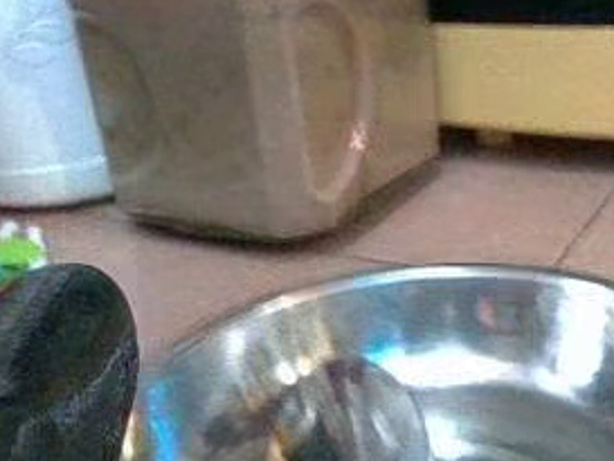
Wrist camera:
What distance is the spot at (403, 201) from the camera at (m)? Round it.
0.39
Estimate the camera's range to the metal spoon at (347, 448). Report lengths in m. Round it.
0.21
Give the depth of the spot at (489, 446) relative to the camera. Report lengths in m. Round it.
0.23
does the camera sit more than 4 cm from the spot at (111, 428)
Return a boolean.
true
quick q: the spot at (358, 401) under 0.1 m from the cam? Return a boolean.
false
